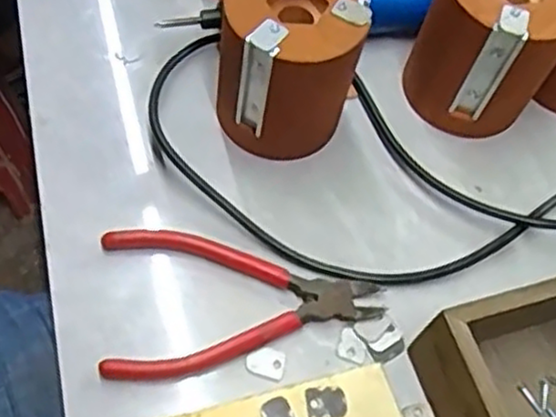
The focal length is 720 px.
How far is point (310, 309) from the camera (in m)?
0.382
